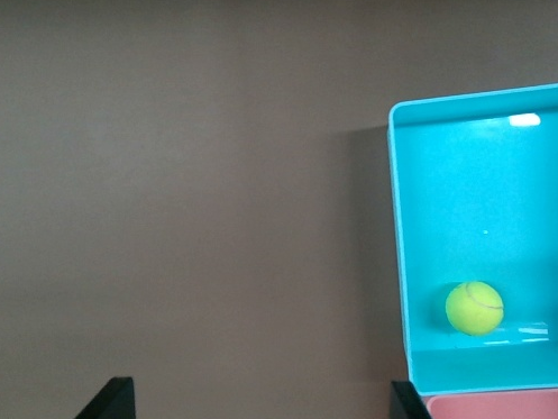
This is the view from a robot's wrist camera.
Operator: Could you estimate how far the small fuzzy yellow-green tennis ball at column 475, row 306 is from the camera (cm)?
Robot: roughly 52.0 cm
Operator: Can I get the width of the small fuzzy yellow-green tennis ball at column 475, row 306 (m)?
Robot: roughly 0.066 m
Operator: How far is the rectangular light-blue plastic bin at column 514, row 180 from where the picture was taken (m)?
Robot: roughly 0.542 m
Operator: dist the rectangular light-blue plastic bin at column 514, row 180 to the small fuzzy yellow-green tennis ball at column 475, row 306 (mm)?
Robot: roughly 166 mm
